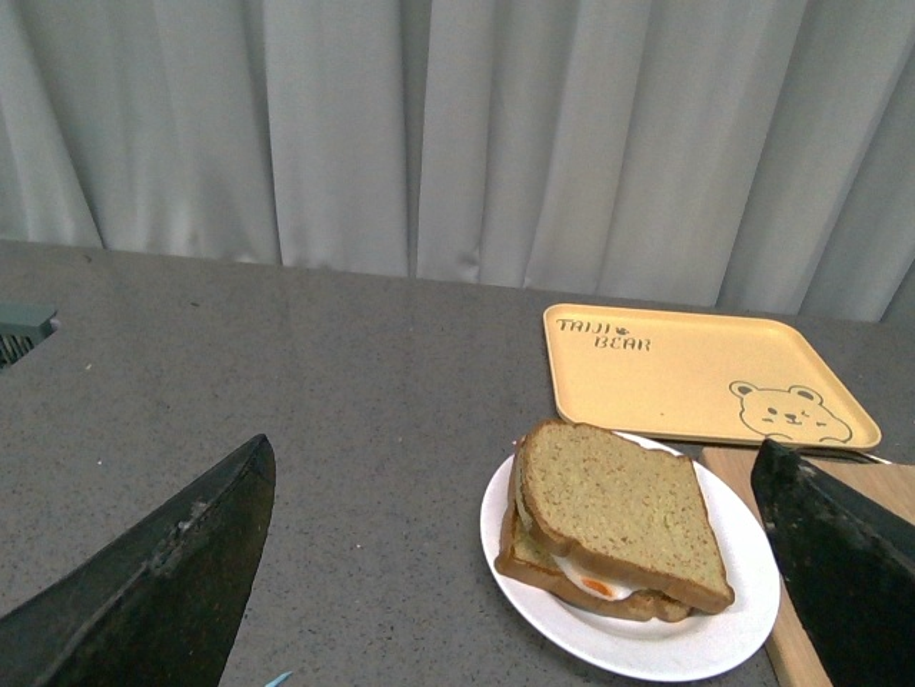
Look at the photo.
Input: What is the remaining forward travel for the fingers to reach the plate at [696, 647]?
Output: 12.5 cm
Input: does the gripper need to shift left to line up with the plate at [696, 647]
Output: no
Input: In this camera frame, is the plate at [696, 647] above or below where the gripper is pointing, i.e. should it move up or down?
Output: down
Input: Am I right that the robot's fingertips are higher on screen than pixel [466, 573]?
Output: yes
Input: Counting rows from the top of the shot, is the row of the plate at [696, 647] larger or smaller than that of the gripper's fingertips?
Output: larger
